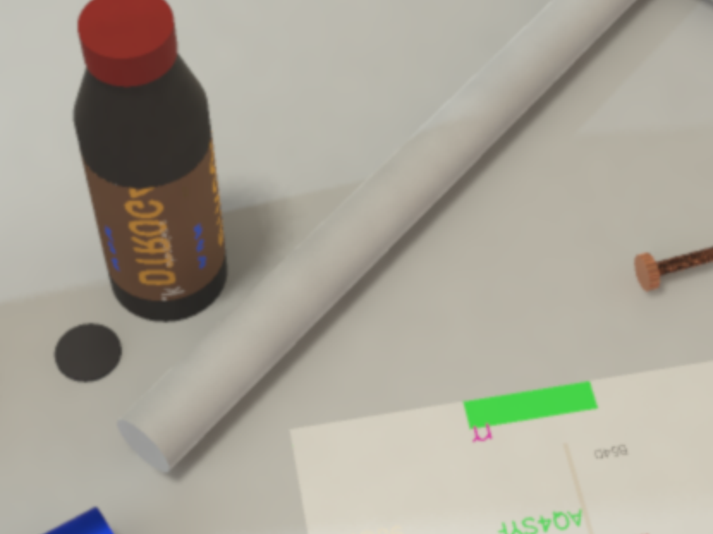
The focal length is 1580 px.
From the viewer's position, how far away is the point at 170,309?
58.3cm

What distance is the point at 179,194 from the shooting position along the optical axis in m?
0.530

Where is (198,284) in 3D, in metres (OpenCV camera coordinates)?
(-0.058, 0.006, 0.577)

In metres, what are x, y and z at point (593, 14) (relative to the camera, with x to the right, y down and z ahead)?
(0.098, -0.105, 0.648)

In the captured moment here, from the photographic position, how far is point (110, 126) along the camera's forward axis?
50.3 centimetres

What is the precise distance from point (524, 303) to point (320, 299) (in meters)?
0.080

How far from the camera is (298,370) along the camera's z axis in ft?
1.897

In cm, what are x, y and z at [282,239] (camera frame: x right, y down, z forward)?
(-2.9, -1.1, 61.1)

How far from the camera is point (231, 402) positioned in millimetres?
555

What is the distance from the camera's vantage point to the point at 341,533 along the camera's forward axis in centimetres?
54.2

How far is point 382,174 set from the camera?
0.599m

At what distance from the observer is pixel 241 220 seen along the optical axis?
0.616 metres

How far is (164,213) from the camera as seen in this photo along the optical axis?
0.535 m
